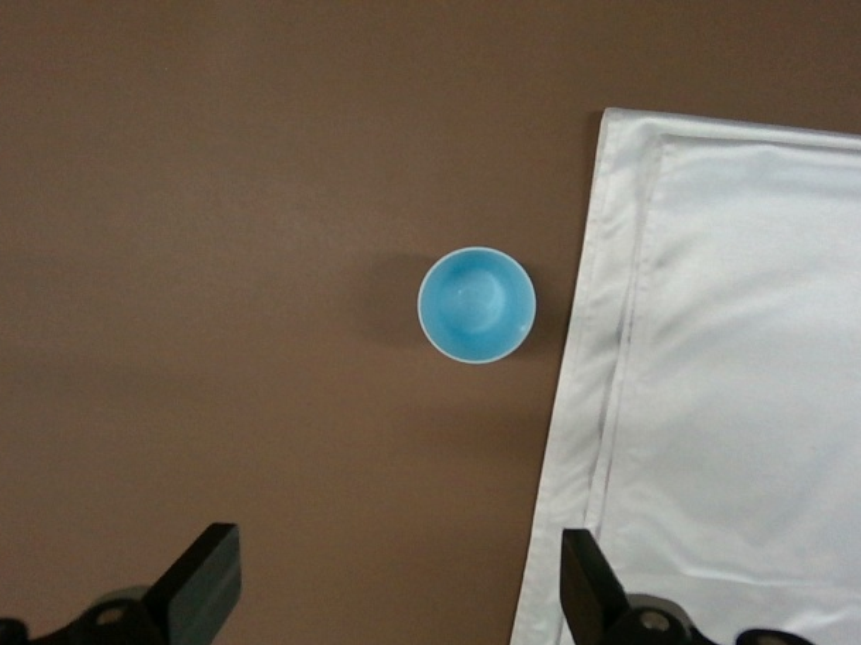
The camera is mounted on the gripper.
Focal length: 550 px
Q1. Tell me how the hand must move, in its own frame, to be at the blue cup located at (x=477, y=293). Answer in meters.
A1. Go 0.04 meters to the right, 0.08 meters up and 0.28 meters forward.

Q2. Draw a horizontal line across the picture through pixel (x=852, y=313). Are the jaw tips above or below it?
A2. In the picture, the jaw tips are below pixel (x=852, y=313).

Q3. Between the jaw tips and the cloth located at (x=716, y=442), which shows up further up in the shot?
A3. In the shot, the cloth located at (x=716, y=442) appears further up.

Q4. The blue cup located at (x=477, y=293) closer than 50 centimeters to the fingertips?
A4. Yes

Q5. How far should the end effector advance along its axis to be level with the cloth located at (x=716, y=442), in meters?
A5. Approx. 0.28 meters.

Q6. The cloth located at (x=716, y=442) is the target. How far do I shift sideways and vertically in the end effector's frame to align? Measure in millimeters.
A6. The sideways and vertical offset from the gripper's axis to the cloth located at (x=716, y=442) is 240 millimeters to the right and 41 millimeters down.

